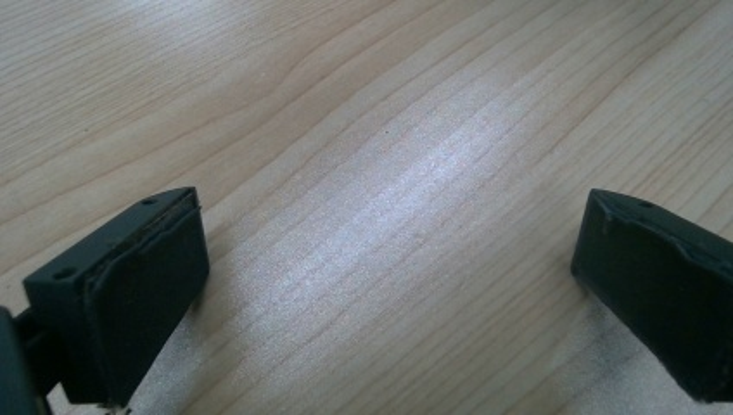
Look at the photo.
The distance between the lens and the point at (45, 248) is 0.10 m.
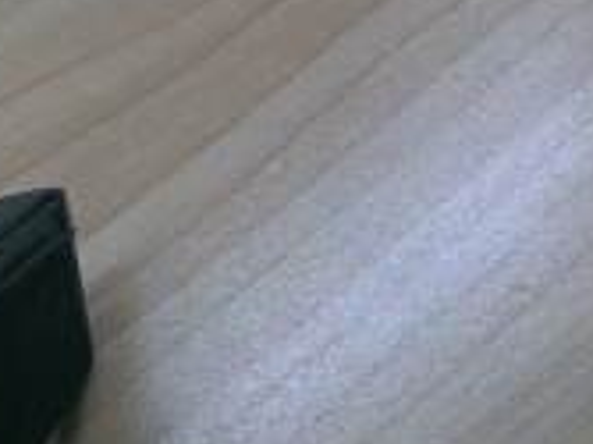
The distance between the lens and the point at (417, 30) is 0.12 m.
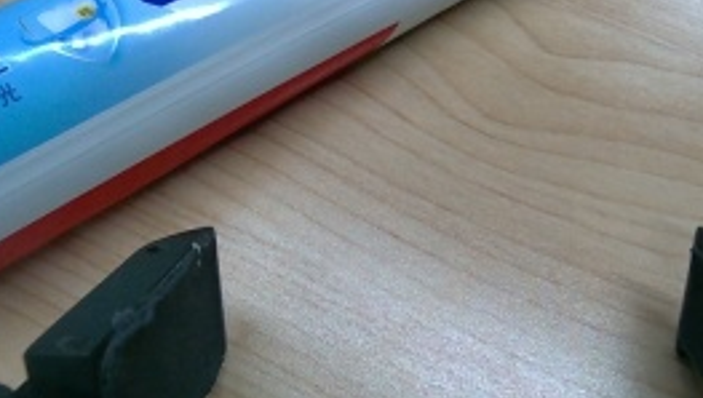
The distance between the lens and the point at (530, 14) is 0.14 m.
